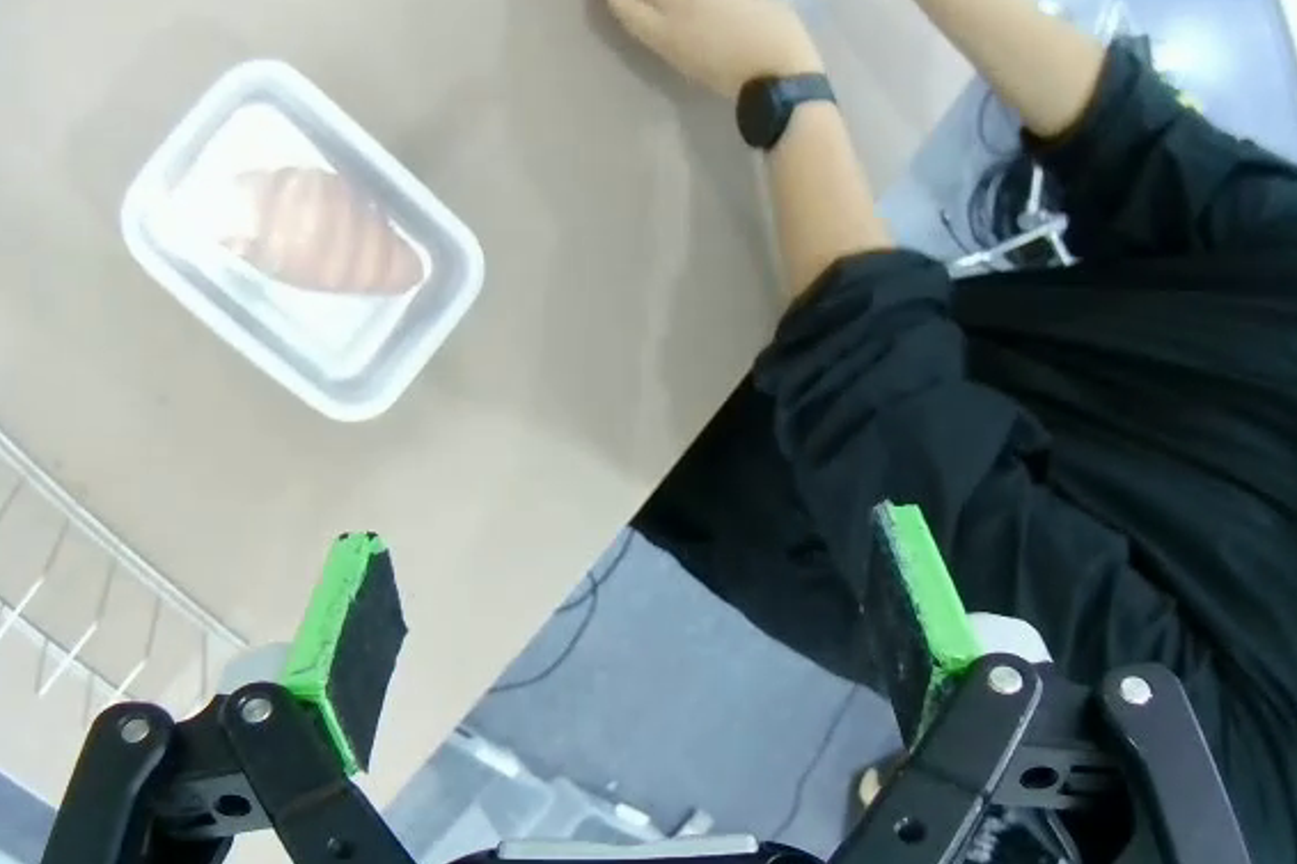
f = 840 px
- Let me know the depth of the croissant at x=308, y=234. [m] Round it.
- 0.44 meters.
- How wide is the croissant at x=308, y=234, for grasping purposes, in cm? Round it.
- 7 centimeters wide.
